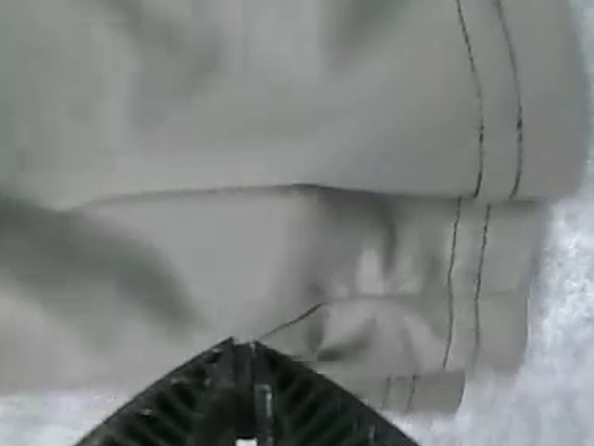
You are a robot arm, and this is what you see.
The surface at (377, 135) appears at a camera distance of 14.6 centimetres.
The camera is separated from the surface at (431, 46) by 13.6 centimetres.
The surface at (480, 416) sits 17.8 centimetres from the camera.
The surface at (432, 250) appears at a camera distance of 15.4 centimetres.
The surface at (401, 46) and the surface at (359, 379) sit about 7.6 centimetres from each other.
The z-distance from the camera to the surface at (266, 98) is 14.9 centimetres.
